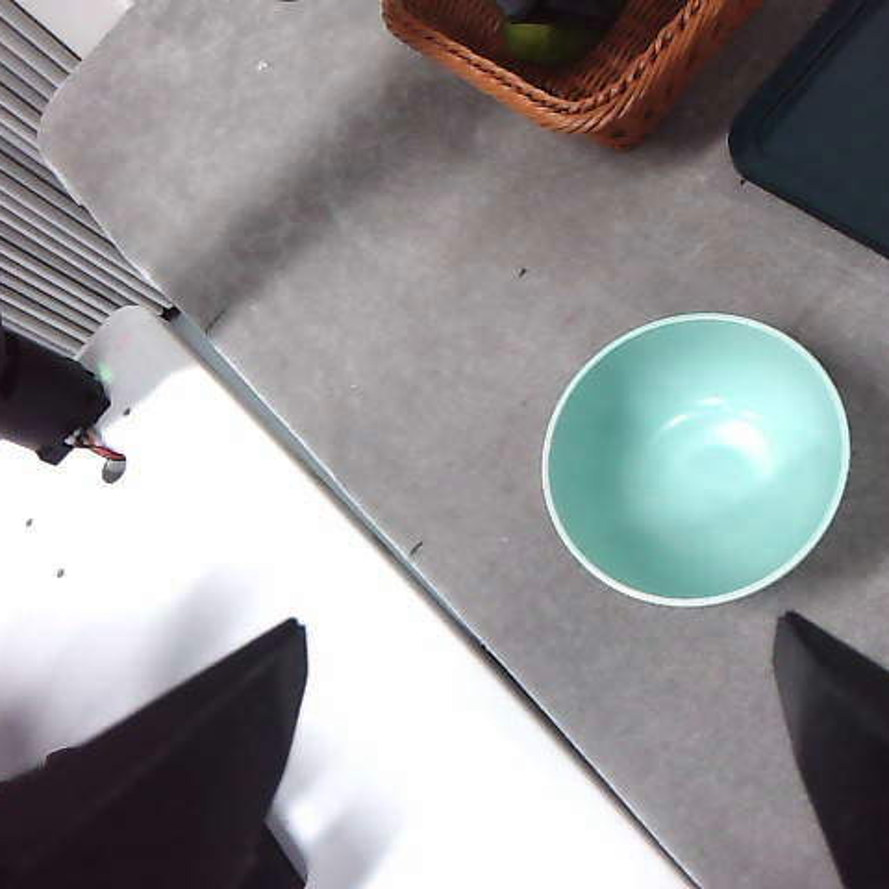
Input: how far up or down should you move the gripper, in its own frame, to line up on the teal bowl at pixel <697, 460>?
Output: down: 7.1 centimeters
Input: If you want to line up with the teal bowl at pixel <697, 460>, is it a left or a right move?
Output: right
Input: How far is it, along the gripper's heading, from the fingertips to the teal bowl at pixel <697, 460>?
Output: 24.2 centimeters
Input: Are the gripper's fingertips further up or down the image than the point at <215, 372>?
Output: down
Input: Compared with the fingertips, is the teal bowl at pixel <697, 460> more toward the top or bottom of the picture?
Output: top
